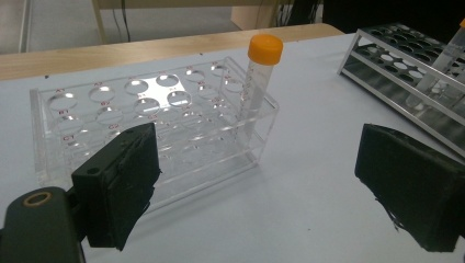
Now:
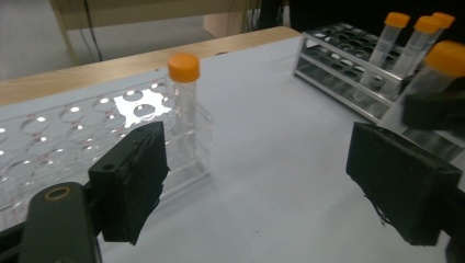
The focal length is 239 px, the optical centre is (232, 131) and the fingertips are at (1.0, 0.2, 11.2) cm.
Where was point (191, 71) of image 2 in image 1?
[274, 54]
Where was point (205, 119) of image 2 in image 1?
[271, 107]
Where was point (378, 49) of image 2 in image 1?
[446, 54]
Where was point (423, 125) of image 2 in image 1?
out of view
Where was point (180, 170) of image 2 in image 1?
[231, 158]
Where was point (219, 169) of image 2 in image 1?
[269, 161]
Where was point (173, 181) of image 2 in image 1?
[221, 169]
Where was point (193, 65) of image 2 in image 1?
[278, 47]
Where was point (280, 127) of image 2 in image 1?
[327, 125]
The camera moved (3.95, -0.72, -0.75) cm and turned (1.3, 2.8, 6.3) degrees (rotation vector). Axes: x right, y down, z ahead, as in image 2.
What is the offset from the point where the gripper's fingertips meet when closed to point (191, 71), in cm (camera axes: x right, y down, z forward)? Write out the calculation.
Match in image 1: (274, 54)
Lens distortion: small
Corrected for the turn = (274, 54) rotated by (-1.3, -2.8, -6.3) degrees = (254, 57)
Disparity in x = 254 - 191 = 63 px
Pixels from centre = 254 - 232 = 22 px
Depth = (focal length · move right - pixels from centre · move ahead) / disparity = (239 · 3.95 - 22 · (-0.75)) / 63 = (944.05 - (-16.5)) / 63 = 960.55 / 63 = 15.2 cm
Right of the camera = (x - centre x) · depth / focal length = (191 - 232) · 15.2 / 239 = -2.6 cm
Down from the camera = (y - centre y) · depth / focal length = (71 - 131) · 15.2 / 239 = -3.8 cm
Offset = (right, down, depth) - fingertips = (-2.6, -3.8, 15.2) - (1.0, 0.2, 11.2) = (-3.6, -4.0, 4.0) cm
Between the fingers? no
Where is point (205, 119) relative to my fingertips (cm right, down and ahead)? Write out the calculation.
Match in image 1: (271, 107)
Lens distortion: small
Corrected for the turn = (271, 107) rotated by (-1.3, -2.8, -6.3) degrees = (257, 109)
Disparity in x = 257 - 205 = 52 px
Pixels from centre = 257 - 232 = 25 px
Depth = (focal length · move right - pixels from centre · move ahead) / disparity = (239 · 3.95 - 25 · (-0.75)) / 52 = (944.05 - (-18.75)) / 52 = 962.8 / 52 = 18.5 cm
Right of the camera = (x - centre x) · depth / focal length = (205 - 232) · 18.5 / 239 = -2.1 cm
Down from the camera = (y - centre y) · depth / focal length = (119 - 131) · 18.5 / 239 = -0.9 cm
Offset = (right, down, depth) - fingertips = (-2.1, -0.9, 18.5) - (1.0, 0.2, 11.2) = (-3.1, -1.1, 7.3) cm
Between the fingers? no
